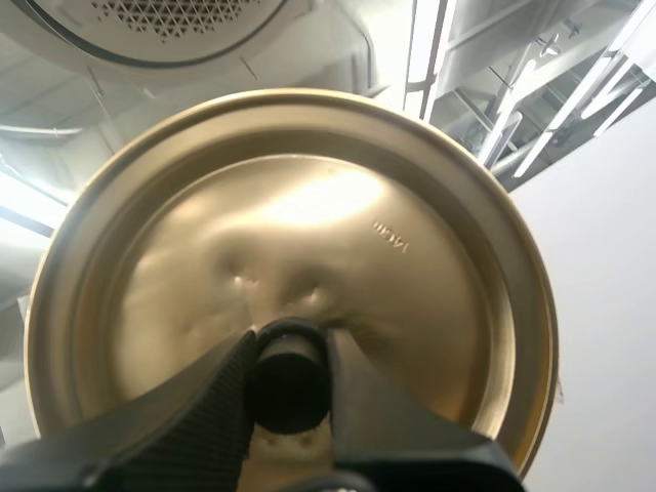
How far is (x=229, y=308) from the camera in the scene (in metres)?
0.142

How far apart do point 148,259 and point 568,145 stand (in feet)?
20.943

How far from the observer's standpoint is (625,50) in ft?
11.818

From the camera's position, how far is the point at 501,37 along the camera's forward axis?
243.6cm

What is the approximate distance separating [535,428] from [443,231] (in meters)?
0.074

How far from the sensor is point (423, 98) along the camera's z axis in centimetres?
221.2

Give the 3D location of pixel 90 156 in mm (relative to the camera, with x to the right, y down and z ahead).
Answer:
(-1227, -444, 1978)

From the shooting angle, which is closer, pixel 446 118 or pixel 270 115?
pixel 270 115

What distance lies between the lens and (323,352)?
0.118 metres

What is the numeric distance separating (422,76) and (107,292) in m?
2.123

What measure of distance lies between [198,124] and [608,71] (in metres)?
5.075

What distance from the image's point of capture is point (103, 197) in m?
0.132

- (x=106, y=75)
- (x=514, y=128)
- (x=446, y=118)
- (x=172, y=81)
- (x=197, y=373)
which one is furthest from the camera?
(x=514, y=128)

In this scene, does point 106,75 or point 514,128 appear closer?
point 106,75

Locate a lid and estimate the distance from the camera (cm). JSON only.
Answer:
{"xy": [410, 256], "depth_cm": 14.4}

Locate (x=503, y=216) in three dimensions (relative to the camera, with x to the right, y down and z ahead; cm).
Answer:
(5.6, -0.9, 13.3)

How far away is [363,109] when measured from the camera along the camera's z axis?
13.0cm

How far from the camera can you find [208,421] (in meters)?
0.084
